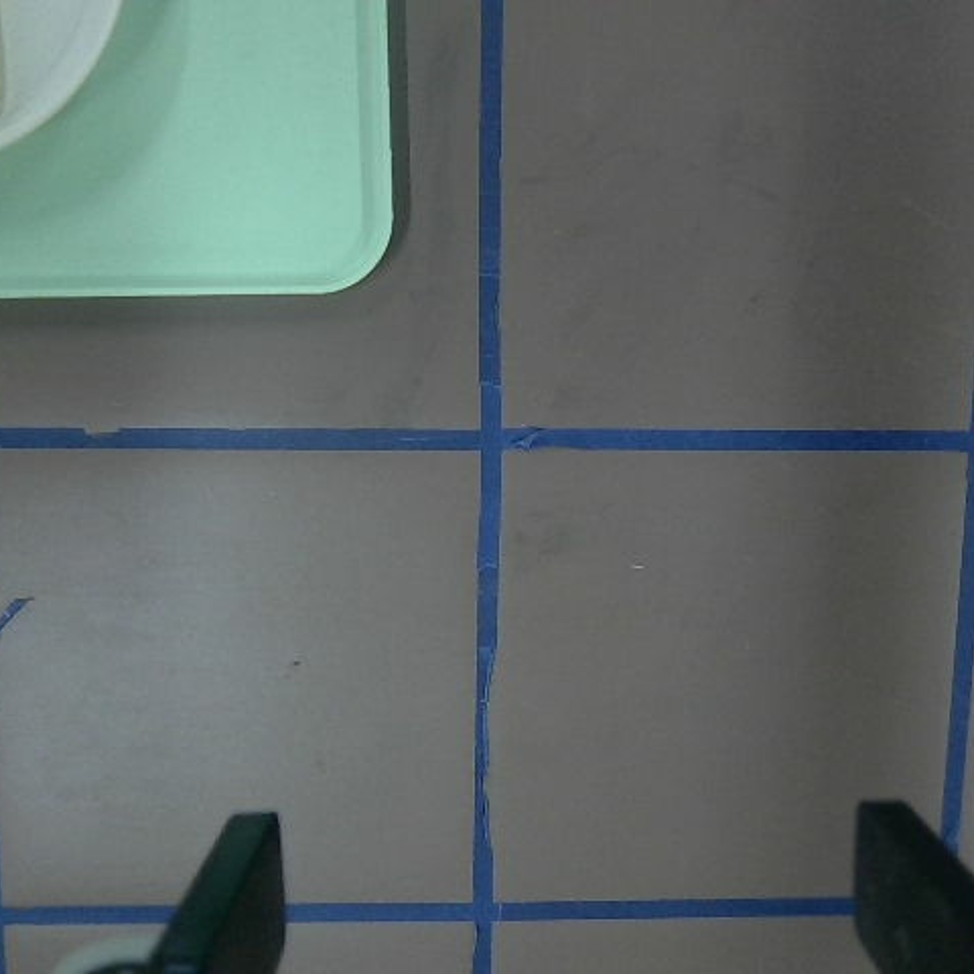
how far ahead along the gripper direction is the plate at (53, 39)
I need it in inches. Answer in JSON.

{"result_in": 10.9}

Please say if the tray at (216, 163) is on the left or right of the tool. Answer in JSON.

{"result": "left"}

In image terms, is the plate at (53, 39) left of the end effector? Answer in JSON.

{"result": true}

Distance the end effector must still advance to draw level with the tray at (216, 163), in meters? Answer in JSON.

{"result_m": 0.282}

